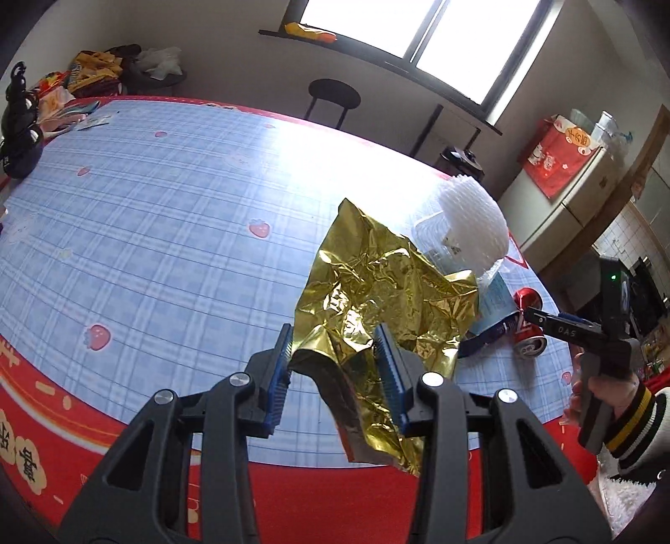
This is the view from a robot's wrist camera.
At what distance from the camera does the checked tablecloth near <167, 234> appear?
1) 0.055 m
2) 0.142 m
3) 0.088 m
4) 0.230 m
4
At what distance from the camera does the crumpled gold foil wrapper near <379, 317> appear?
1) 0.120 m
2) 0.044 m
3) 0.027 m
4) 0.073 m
1
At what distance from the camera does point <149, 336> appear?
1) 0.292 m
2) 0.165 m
2
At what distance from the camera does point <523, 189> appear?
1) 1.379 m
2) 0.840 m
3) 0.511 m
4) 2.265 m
1
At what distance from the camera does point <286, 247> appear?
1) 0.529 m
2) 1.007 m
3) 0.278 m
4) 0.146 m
3
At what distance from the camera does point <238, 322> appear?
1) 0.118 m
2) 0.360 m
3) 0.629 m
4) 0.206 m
4
